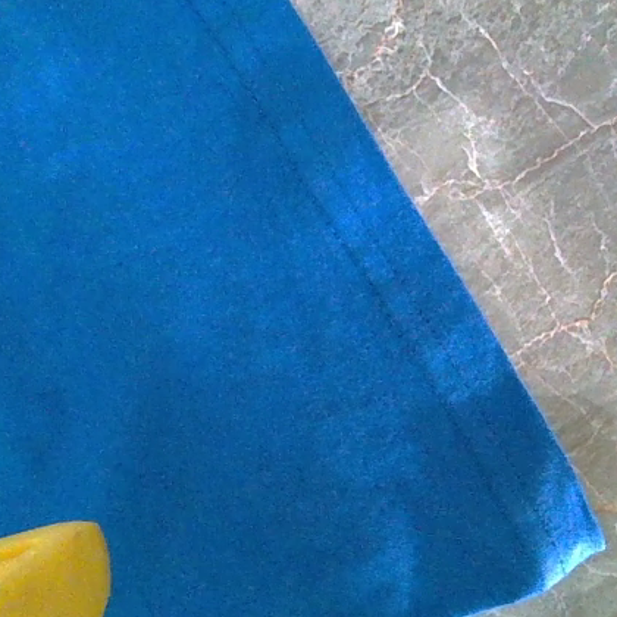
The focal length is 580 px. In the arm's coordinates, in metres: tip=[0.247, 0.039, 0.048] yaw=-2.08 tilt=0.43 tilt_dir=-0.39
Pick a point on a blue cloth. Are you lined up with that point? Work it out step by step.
Blue cloth: pixel (201, 338)
Going straight down, the gripper lands at: (402, 487)
Offset right in the image ~ -0.044 m
Offset up in the image ~ 0.032 m
Image right, in the arm's axes = (cos(yaw), sin(yaw)) = (cos(-2.08), sin(-2.08)) = (-0.487, -0.873)
Image up, in the arm's axes = (-sin(yaw), cos(yaw)) = (0.873, -0.487)
Move = offset right * image right + offset up * image up = -0.044 * (-0.487, -0.873) + 0.032 * (0.873, -0.487) = (0.049, 0.023) m
Goal = tip + move = (0.247, 0.039) + (0.049, 0.023) = (0.296, 0.062) m
Length of the move = sqrt(0.049**2 + 0.023**2) = 0.054 m
Lined up (within 0.02 m)? 0.054 >= 0.02, so no
